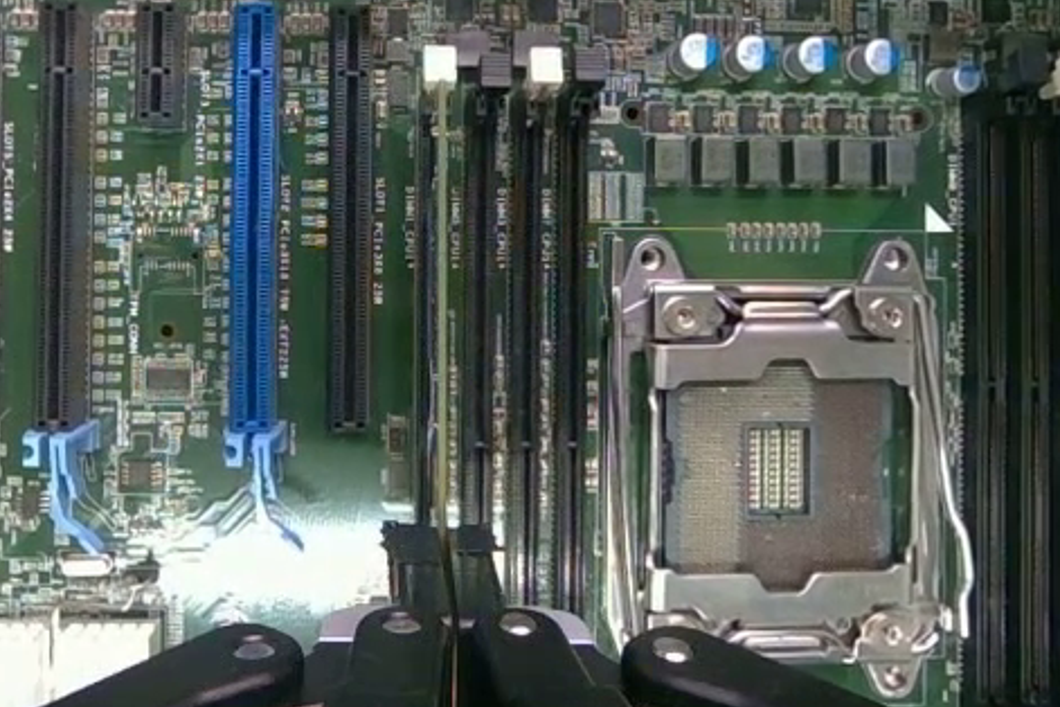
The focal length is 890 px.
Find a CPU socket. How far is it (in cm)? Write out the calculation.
Location: (793, 530)
Opposite edges: (604, 464), (950, 470)
Apparent span = sqrt((950 - 604)**2 + (470 - 464)**2) = 346 px
Actual span ~ 7.9 cm
Depth = focal length * actual span / apparent span = 890 * 7.9 / 346 = 20.3 cm
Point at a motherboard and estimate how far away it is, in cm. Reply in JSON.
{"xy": [248, 201], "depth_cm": 19.1}
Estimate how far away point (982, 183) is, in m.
0.201
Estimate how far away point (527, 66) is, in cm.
18.5
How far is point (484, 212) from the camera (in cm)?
19.7
